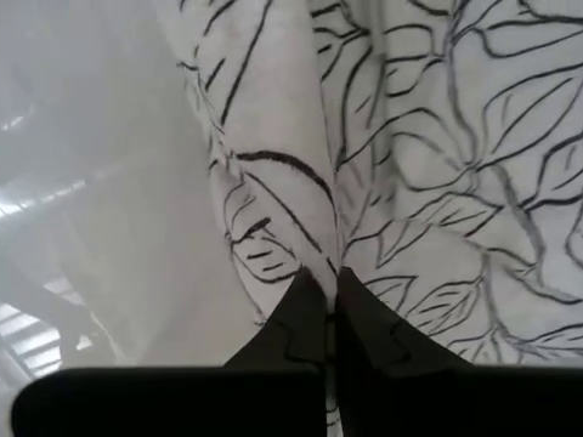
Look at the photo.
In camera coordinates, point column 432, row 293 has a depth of 184mm.
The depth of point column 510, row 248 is 172mm.
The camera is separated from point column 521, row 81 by 150mm.
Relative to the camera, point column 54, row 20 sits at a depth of 160mm.
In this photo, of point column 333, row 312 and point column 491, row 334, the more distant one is point column 491, row 334.
